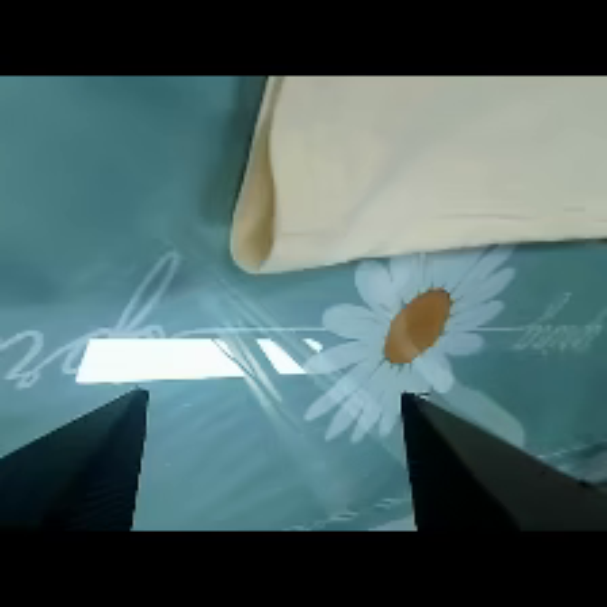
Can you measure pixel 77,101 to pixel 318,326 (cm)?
About 12.1 centimetres
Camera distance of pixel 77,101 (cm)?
About 15.3 centimetres
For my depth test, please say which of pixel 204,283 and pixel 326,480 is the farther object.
Pixel 326,480
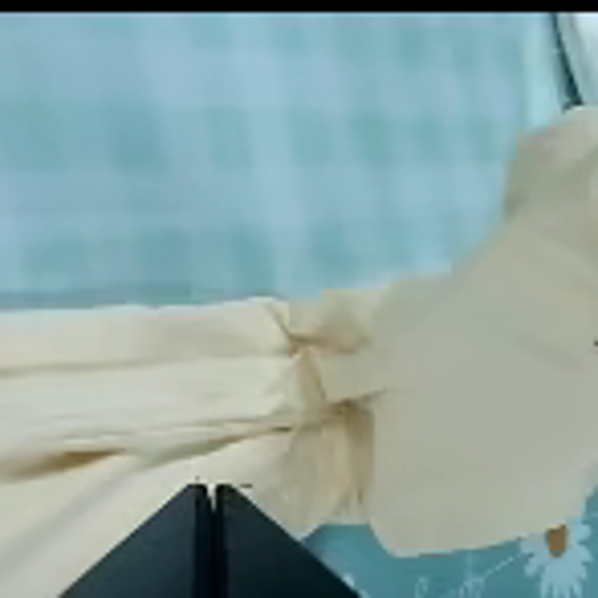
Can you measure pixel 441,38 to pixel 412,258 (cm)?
About 19.8 centimetres
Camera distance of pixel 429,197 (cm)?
About 77.5 centimetres
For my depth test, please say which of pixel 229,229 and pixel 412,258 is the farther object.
Pixel 412,258
